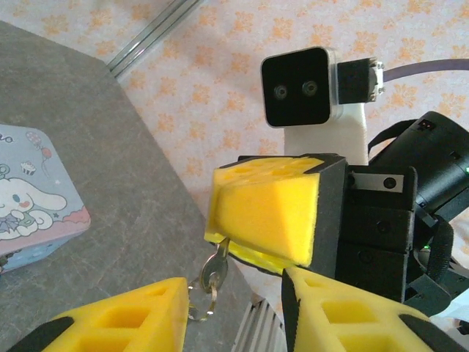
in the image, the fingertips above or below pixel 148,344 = above
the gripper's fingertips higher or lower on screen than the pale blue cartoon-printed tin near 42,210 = lower
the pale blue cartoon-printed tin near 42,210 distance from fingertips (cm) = 25
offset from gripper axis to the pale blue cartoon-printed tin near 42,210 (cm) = left 18 and down 7
